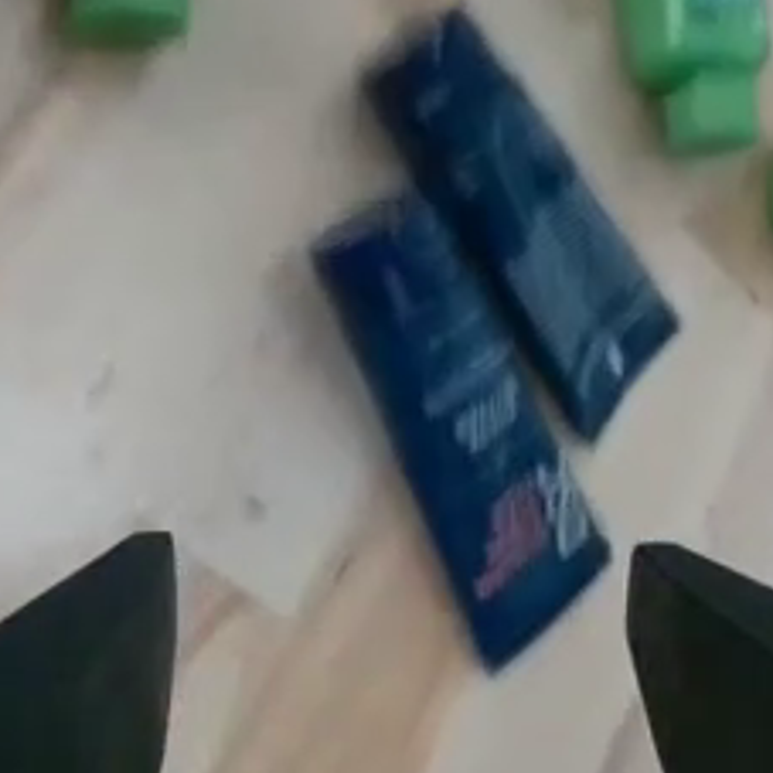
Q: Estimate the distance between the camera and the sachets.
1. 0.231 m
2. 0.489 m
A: 1. 0.231 m
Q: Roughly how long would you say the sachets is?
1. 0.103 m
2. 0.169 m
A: 1. 0.103 m
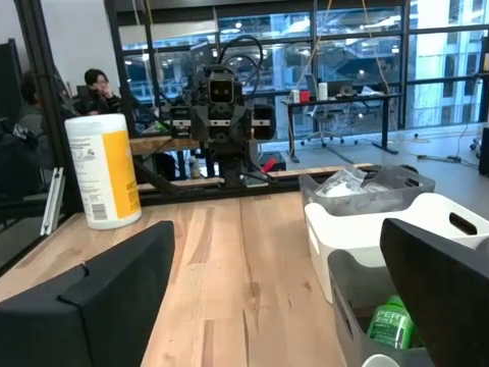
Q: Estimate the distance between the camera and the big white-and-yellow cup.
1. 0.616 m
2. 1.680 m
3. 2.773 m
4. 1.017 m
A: 1. 0.616 m
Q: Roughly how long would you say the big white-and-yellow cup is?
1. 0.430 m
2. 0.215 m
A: 2. 0.215 m
